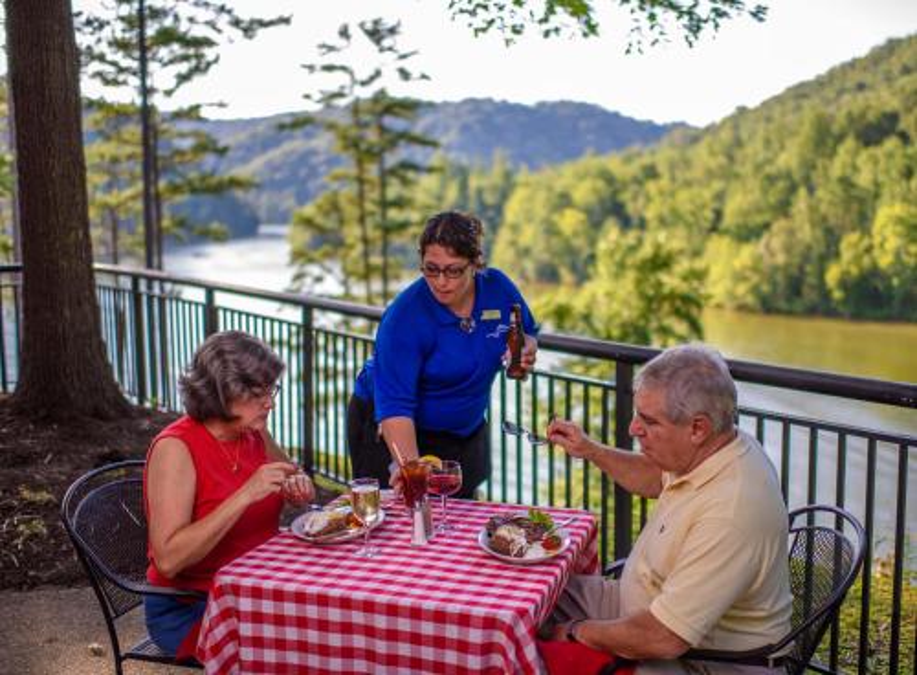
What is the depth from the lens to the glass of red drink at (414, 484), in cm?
253.3
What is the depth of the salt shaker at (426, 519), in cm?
257.0
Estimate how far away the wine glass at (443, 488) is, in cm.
262.3
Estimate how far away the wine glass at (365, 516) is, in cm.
253.7
